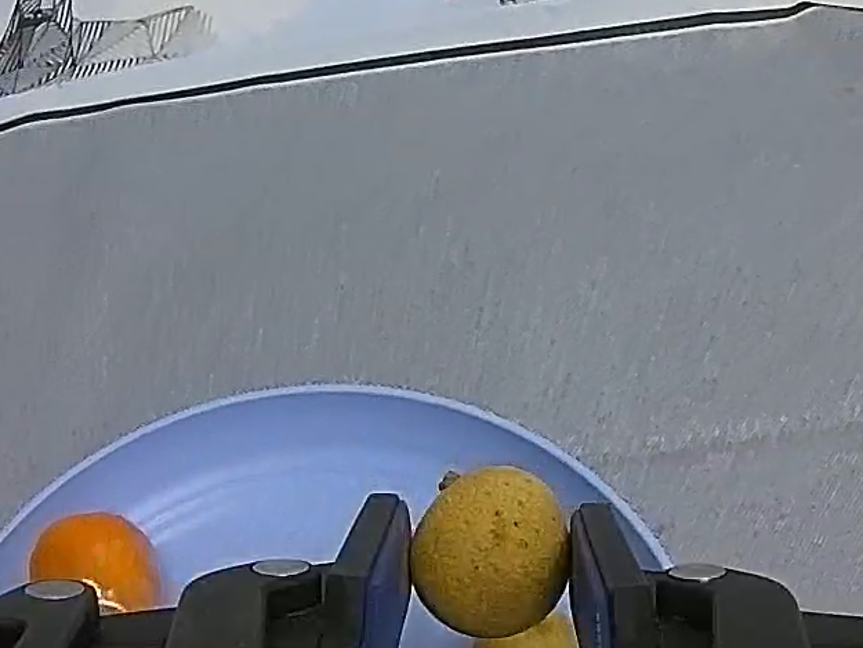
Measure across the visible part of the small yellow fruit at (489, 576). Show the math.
Physical size ≈ 2.3 cm
Endpoints: (489, 467), (489, 637)
Apparent size = 637 − 467 = 170 px
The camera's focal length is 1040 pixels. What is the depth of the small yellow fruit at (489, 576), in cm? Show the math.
Depth = focal length × physical size ÷ apparent size = 1040 × 2.3 ÷ 170 = 14.1 cm
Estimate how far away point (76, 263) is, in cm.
36.6
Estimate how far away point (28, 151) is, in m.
0.415
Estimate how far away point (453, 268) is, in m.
0.347
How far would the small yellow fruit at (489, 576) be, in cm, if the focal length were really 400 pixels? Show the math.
Depth = focal length × physical size ÷ apparent size = 400 × 2.3 ÷ 170 = 5.4 cm
